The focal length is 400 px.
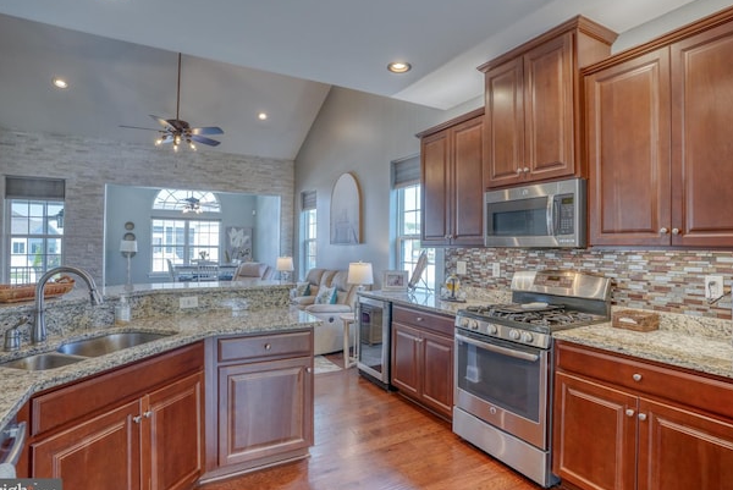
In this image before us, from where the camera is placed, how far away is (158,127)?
7266 mm

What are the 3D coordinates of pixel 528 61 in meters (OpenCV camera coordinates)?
(1.05, -1.19, 2.60)

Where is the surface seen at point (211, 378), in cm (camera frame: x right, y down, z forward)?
(-85, 74, 222)

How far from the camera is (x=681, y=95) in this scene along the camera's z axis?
1.96 m

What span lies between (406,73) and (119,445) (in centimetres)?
291

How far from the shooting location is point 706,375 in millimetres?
1608

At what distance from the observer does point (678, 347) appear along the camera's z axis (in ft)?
6.03

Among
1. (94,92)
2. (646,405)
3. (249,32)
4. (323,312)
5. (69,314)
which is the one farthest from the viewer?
(94,92)

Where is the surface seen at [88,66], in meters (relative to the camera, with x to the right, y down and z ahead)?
(-4.18, -2.69, 6.07)

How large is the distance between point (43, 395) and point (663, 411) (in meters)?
2.44

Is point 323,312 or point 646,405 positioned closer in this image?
point 646,405

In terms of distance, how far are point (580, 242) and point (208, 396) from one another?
7.52ft

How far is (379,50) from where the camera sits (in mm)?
2724

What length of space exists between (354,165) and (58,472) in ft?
17.2

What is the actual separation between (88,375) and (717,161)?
9.35 ft

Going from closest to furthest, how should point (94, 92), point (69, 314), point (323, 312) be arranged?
1. point (69, 314)
2. point (323, 312)
3. point (94, 92)

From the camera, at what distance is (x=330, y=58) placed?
285 centimetres

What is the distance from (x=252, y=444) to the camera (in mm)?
2346

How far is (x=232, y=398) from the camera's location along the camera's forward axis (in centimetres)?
228

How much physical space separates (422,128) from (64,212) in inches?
255

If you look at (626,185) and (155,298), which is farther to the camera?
(155,298)

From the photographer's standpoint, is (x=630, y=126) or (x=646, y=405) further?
(x=630, y=126)

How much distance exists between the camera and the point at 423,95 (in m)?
3.57
